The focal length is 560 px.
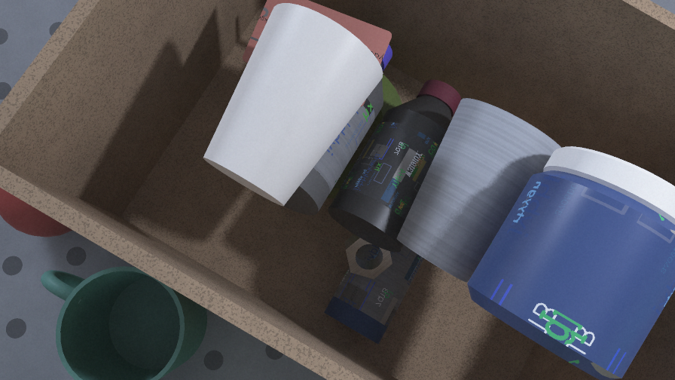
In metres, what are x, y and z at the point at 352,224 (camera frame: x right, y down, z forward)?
(0.011, 0.024, 0.384)

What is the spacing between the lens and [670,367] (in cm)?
31.4

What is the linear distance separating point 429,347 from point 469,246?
0.183 m

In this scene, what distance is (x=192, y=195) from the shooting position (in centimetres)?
48.4

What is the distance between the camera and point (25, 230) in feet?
1.387

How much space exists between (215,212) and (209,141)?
0.064m

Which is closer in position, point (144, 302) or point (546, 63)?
point (546, 63)

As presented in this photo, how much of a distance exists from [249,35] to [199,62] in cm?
8.0

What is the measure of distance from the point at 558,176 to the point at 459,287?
0.230 m

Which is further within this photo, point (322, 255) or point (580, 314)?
point (322, 255)

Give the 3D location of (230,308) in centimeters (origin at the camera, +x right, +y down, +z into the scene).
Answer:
(-5.0, 5.5, 26.0)

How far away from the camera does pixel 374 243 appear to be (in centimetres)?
40.2

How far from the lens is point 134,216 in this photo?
477 mm

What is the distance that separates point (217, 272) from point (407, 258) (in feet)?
0.529

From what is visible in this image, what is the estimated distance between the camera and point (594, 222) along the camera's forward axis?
0.847ft

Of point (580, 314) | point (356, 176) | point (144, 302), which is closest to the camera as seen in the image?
point (580, 314)

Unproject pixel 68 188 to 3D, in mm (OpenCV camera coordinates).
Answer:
(-173, -1, 359)

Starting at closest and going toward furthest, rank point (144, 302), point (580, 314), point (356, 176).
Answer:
1. point (580, 314)
2. point (356, 176)
3. point (144, 302)

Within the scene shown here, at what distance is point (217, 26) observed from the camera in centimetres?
44.7

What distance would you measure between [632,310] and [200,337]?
0.317 meters

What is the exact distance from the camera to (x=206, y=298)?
10.24 inches

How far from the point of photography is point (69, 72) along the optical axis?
0.291m
